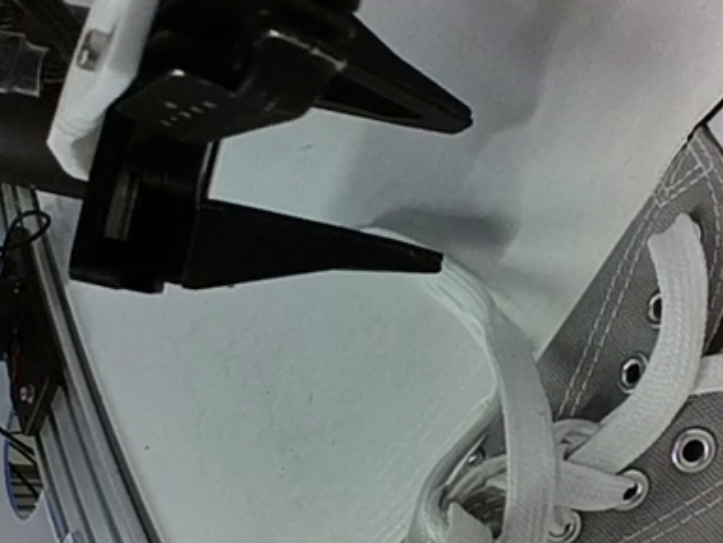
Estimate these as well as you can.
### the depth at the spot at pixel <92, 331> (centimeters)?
41.9 centimeters.

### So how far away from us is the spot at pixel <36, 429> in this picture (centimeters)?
42.6 centimeters.

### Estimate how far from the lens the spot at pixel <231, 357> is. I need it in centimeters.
30.4 centimeters.

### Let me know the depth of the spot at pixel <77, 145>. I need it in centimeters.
14.0 centimeters.

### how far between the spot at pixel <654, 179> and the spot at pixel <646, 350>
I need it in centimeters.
7.1 centimeters.

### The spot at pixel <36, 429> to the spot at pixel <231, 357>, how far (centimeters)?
22.7 centimeters.

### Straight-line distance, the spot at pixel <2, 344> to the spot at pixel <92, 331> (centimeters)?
10.4 centimeters.

